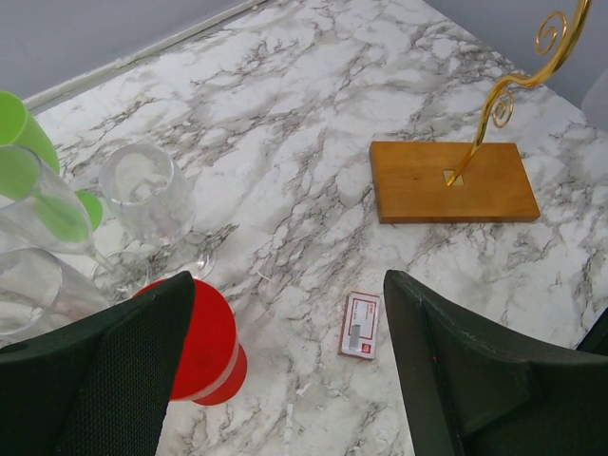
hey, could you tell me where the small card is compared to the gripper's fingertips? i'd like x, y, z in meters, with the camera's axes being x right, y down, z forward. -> (0.065, 0.083, 0.260)
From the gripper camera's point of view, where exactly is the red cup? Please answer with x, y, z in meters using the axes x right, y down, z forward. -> (-0.062, 0.090, 0.241)
